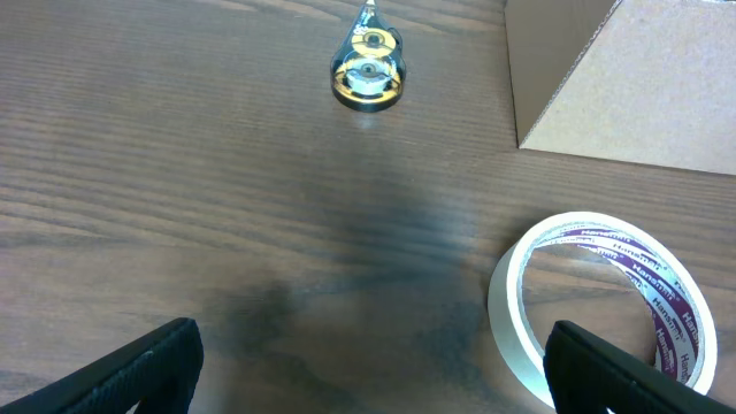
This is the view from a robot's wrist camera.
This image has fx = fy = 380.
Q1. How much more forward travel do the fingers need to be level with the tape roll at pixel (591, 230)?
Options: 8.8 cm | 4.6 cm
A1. 8.8 cm

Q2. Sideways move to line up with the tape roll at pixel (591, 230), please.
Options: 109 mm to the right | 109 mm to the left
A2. 109 mm to the right

